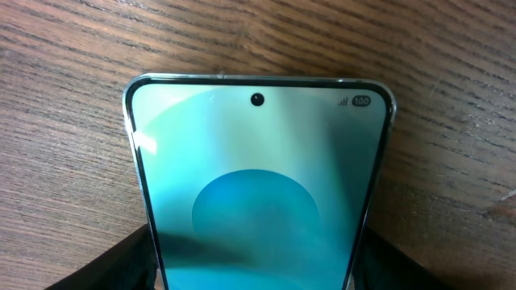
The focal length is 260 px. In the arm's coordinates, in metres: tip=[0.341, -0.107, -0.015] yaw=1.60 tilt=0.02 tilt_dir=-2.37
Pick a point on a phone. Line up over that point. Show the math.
Phone: pixel (259, 147)
Where the gripper would land: (255, 238)
Gap right in the image ≈ 0.001 m
Gap up in the image ≈ 0.040 m
Image right, in the arm's axes = (cos(yaw), sin(yaw)) = (cos(1.60), sin(1.60)) = (-0.029, 1.000)
Image up, in the arm's axes = (-sin(yaw), cos(yaw)) = (-1.000, -0.029)
Move = gap right * image right + gap up * image up = 0.001 * (-0.029, 1.000) + 0.040 * (-1.000, -0.029) = (-0.040, 0.000) m
Target = tip + move = (0.341, -0.107) + (-0.040, 0.000) = (0.301, -0.107) m
Length of the move = sqrt((-0.040)^2 + 0.000^2) = 0.040 m
Lined up before the move (within 0.02 m)? 0.040 >= 0.02, so no
